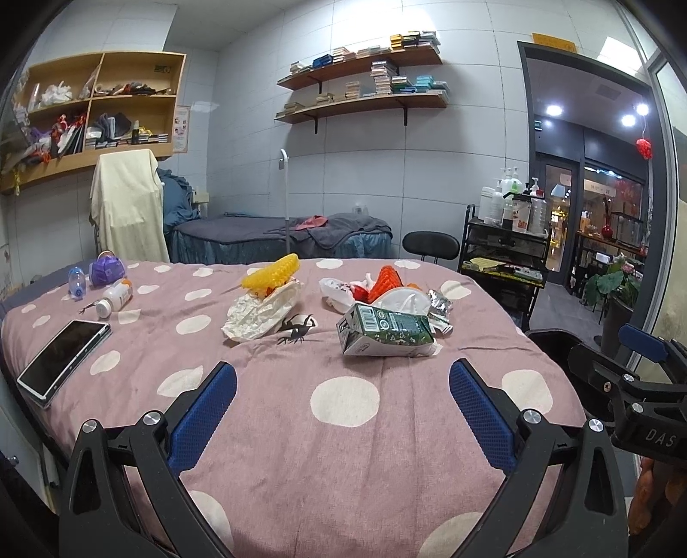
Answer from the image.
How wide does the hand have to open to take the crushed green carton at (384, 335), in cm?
I'd estimate 5.6 cm.

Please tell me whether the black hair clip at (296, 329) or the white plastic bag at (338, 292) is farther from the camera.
The white plastic bag is further.

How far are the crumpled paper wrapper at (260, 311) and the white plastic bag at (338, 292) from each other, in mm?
Just about 136 mm.

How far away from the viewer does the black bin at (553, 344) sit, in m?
Somewhere near 0.462 m.

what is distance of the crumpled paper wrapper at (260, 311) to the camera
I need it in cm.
It's roughly 36.5 cm from the lens.

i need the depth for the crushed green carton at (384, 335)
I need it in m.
Its depth is about 0.281 m.

